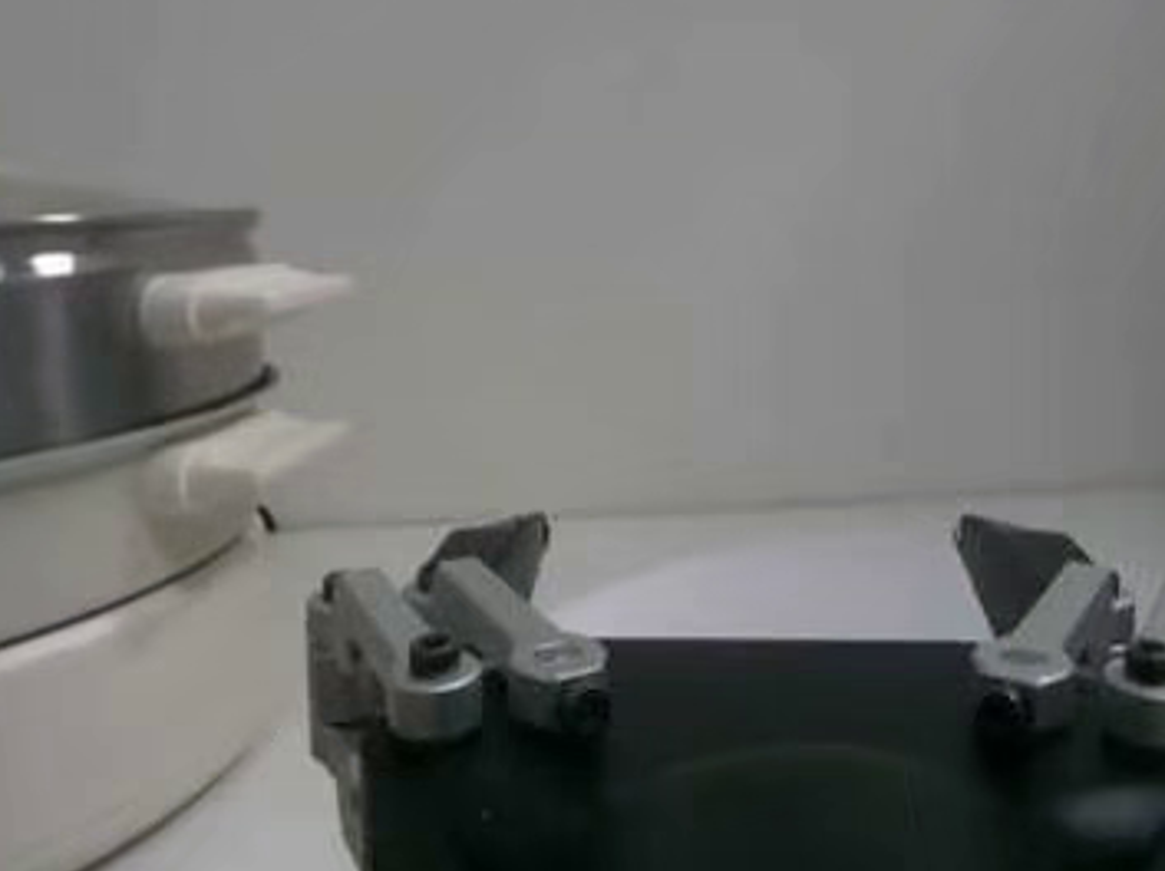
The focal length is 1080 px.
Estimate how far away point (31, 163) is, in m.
0.725
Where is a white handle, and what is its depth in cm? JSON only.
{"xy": [212, 305], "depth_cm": 36.5}
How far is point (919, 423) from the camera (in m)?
0.746
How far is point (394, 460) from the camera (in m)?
0.743
